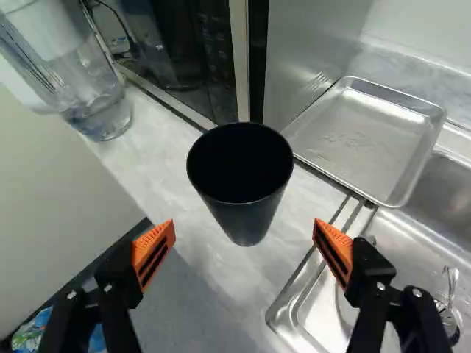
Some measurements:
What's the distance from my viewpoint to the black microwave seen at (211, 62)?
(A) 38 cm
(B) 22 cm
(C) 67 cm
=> B
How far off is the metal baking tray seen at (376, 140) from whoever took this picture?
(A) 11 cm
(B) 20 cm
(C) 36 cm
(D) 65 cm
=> C
